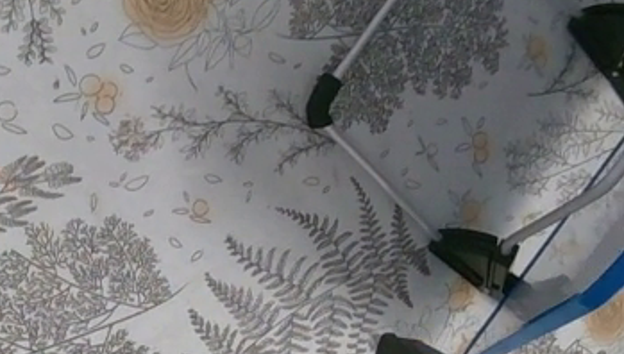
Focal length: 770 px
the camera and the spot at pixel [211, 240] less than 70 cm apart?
Yes
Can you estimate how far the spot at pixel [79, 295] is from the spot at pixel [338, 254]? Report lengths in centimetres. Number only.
13.2
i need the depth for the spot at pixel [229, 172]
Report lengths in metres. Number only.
0.350
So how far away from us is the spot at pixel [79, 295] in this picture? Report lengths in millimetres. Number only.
313
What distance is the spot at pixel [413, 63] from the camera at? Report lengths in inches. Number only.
15.9
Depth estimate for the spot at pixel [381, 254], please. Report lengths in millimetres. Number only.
398
